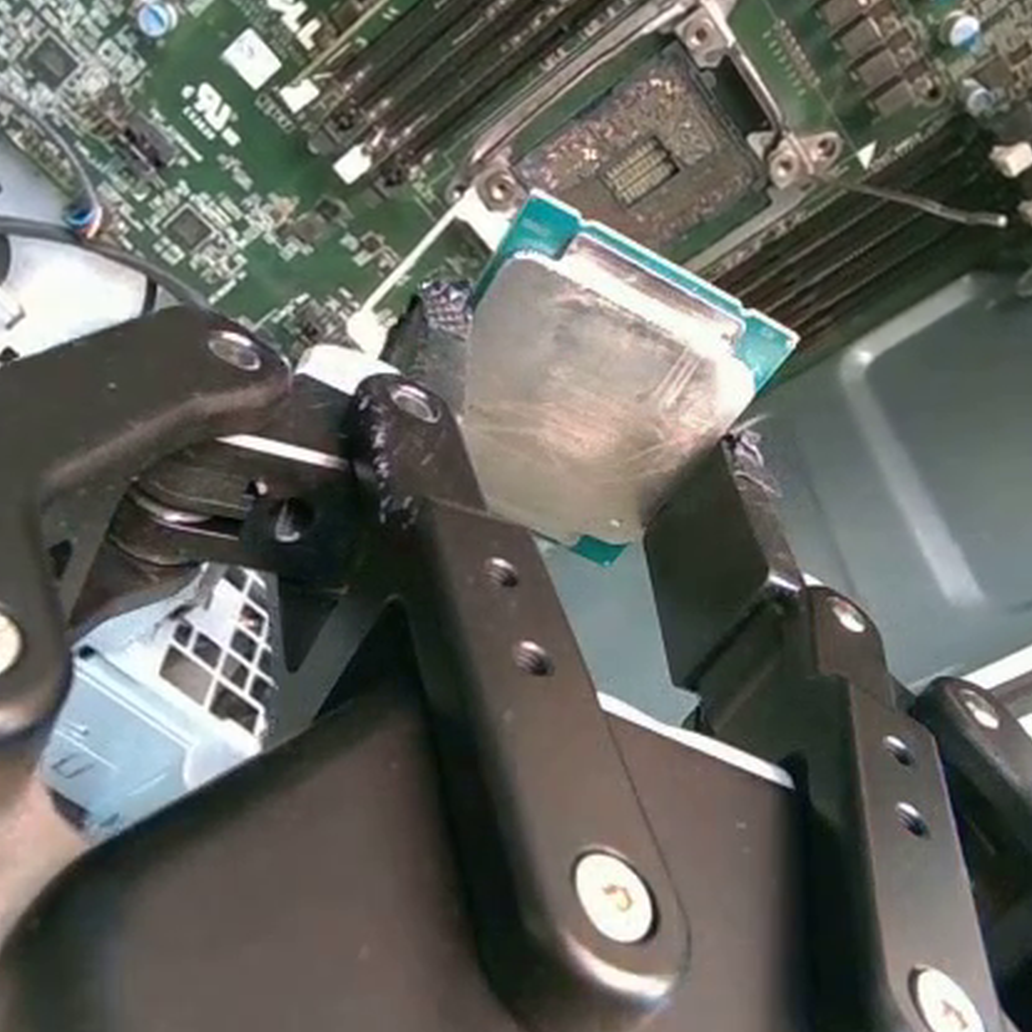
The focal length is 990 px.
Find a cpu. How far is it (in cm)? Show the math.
Position in the image: (605, 406)
Opposite edges: (471, 325), (700, 450)
Span in pixels = √((700 - 471)² + (450 - 325)²) = 261 px
Real span ≈ 4.0 cm
Depth = focal length · real span / span in pixels = 990 · 4.0 / 261 = 15.2 cm
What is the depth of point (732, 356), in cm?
14.1
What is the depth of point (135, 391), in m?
0.090
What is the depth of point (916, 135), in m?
0.288
